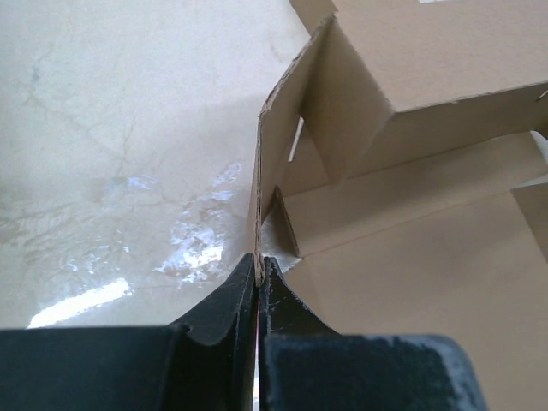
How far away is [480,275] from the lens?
0.327 meters

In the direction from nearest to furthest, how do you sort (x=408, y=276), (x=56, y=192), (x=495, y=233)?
(x=56, y=192) < (x=408, y=276) < (x=495, y=233)

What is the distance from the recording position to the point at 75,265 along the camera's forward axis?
10.18 inches

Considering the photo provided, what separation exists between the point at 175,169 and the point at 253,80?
0.120 m

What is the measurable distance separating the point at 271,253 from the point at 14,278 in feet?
0.646

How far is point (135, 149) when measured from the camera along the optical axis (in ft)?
0.954

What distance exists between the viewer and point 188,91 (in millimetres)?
315

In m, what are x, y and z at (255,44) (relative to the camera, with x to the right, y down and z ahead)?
(-0.025, -0.170, 0.343)

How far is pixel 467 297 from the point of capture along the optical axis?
1.043 feet

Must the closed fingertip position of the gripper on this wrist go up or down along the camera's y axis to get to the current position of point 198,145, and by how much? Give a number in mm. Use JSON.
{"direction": "up", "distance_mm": 82}

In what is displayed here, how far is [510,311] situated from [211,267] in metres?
0.292

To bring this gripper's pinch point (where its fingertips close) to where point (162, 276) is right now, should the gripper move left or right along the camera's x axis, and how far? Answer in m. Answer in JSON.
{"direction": "left", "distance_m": 0.087}

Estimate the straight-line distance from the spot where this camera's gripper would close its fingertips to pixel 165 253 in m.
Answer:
0.153

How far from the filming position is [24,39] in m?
0.295

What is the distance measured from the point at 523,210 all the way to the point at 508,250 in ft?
0.174

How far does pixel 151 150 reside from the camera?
293 mm

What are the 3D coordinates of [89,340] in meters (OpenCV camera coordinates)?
(-0.019, 0.013, 0.032)

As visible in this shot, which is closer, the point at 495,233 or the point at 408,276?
the point at 408,276

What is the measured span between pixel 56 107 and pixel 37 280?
14.7cm

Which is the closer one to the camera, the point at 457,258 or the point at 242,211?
the point at 242,211

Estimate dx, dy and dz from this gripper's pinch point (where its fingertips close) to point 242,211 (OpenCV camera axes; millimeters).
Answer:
(-24, -21, 148)

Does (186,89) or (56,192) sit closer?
(56,192)

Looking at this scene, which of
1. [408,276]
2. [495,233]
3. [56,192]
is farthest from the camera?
[495,233]

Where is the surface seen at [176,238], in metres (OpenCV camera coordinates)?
(-0.086, 0.025, 0.279)

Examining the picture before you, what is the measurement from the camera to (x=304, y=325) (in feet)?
0.251

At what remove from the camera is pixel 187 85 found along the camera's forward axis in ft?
1.036

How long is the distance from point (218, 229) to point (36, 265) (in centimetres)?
14.1
